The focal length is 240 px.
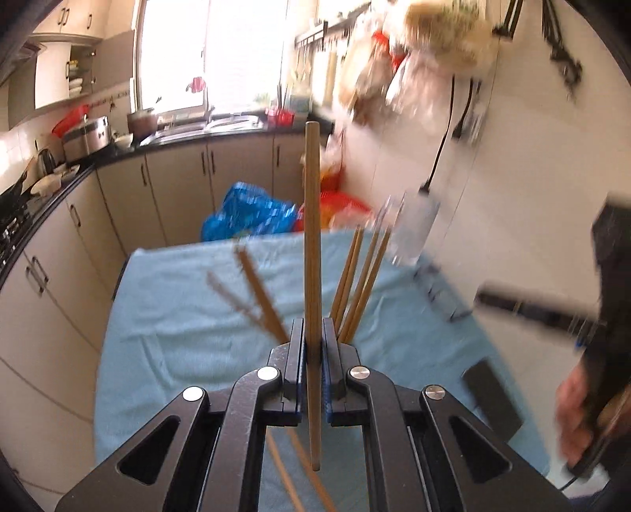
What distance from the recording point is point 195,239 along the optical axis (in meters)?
1.454

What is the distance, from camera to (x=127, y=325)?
0.322 metres

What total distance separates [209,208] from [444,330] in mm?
1373

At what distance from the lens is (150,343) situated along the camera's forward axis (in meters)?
0.311

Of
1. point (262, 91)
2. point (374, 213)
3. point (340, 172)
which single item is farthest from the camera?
point (262, 91)

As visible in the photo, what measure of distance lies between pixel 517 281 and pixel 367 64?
33.37 inches

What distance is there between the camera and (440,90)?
18.38 inches

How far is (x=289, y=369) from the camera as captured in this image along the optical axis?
8.3 cm

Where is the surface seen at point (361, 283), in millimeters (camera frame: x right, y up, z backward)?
(47, -21, -237)

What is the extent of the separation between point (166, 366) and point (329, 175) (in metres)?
1.109

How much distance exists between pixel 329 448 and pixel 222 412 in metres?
0.263

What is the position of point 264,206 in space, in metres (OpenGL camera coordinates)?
(-0.167, 0.189, -0.797)

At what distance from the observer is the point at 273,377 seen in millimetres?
76

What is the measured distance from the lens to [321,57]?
1103 mm

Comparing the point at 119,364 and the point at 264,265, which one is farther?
the point at 264,265

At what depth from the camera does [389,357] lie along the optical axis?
0.350 m

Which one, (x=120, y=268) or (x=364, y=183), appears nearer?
(x=364, y=183)

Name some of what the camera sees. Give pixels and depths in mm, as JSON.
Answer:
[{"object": "dark phone", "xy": [493, 398], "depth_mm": 277}]
